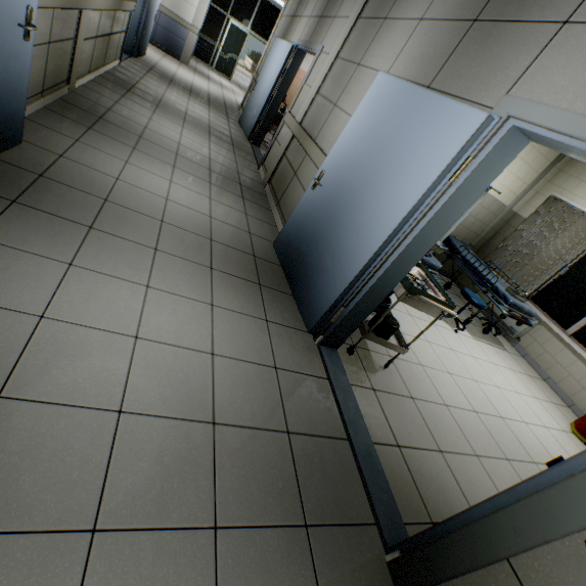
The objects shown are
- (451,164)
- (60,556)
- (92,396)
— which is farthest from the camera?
(451,164)

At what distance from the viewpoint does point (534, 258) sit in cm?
640

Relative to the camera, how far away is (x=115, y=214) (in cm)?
278

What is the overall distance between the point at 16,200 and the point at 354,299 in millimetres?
2633

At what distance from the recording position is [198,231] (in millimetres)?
3318

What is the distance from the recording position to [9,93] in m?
2.32

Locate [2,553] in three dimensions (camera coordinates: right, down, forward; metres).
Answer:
(-0.98, 0.88, 1.07)

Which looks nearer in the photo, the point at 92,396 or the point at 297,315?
the point at 92,396

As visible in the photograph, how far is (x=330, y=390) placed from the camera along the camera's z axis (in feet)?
8.56

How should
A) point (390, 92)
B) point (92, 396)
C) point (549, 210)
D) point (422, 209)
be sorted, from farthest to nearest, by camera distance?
1. point (549, 210)
2. point (390, 92)
3. point (422, 209)
4. point (92, 396)

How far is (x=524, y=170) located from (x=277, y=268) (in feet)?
18.8

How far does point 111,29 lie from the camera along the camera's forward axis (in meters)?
5.26

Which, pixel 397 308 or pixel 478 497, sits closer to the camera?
pixel 478 497

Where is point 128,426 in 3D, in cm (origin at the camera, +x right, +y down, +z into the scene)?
(-81, 66, 158)

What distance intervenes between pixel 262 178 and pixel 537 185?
18.0ft

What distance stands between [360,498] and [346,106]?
154 inches

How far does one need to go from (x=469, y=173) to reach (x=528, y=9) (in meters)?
1.09

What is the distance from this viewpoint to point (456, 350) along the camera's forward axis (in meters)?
4.68

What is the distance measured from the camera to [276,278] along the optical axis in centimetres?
346

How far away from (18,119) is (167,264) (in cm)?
169

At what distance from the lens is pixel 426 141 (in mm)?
2342

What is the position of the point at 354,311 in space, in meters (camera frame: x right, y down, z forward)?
(0.50, 0.15, 2.74)

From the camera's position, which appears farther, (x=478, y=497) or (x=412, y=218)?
(x=478, y=497)
